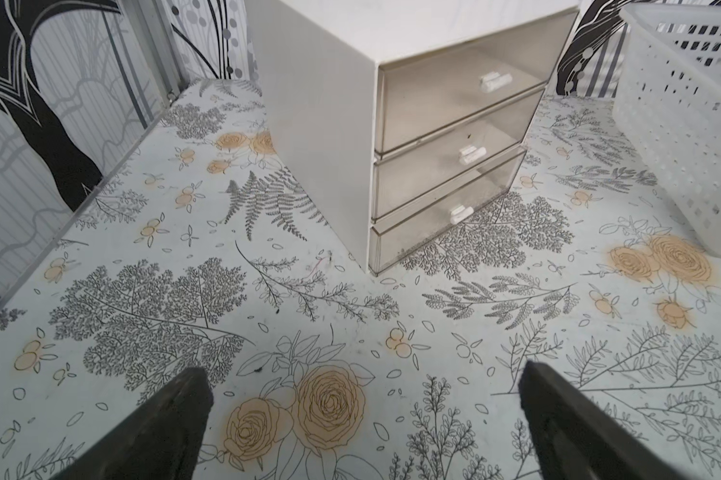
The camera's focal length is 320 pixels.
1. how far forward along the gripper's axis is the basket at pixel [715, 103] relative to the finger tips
6.8 in
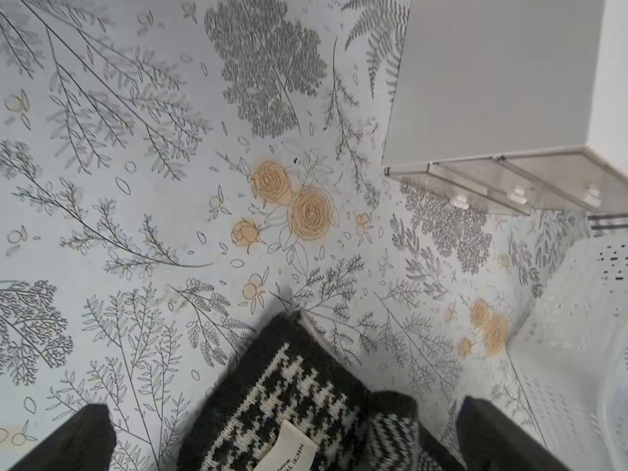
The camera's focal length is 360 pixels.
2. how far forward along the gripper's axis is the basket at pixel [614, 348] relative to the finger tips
6.6 in
